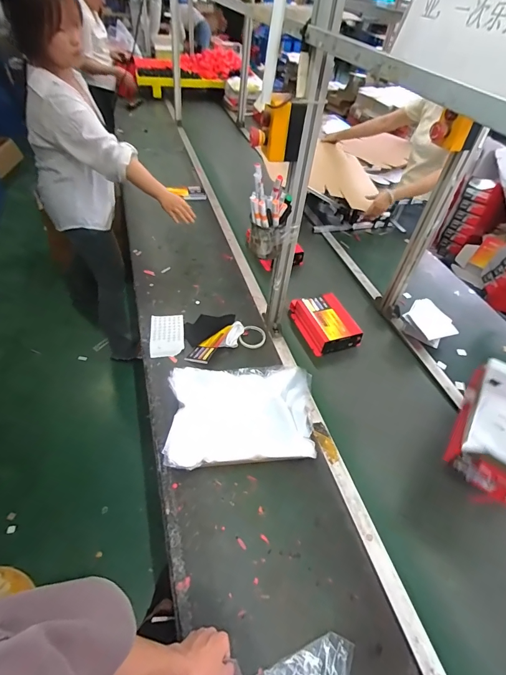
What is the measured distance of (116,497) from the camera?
150.5cm

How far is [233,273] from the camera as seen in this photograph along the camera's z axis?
4.512ft

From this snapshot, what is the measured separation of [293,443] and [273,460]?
0.063 meters

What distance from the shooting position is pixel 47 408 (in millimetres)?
1840

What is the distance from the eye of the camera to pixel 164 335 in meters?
1.103

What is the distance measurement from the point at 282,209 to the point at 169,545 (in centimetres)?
78.0

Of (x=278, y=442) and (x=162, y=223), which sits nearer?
(x=278, y=442)

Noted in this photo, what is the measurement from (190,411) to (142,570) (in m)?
0.859

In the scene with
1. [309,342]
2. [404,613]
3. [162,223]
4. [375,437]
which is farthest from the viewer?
[162,223]

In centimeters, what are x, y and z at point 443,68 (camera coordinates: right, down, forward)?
(20.7, -29.3, 37.9)

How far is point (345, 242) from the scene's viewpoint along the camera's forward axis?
161.9cm

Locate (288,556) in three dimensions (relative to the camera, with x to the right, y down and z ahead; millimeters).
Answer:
(73, 455, 726)

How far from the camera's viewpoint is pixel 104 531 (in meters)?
1.394

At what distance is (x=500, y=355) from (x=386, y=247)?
69.4cm

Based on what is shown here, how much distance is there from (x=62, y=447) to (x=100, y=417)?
226 mm

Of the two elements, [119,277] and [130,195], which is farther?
[119,277]

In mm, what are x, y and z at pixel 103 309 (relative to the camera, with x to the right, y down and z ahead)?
(-811, -154, 1892)

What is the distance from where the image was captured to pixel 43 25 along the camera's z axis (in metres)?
1.164

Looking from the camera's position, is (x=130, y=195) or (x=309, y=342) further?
(x=130, y=195)

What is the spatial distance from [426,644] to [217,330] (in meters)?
0.872

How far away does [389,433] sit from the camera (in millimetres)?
1043

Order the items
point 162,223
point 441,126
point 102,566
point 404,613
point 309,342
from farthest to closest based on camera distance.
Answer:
1. point 162,223
2. point 102,566
3. point 309,342
4. point 441,126
5. point 404,613

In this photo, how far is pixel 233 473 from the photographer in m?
0.826
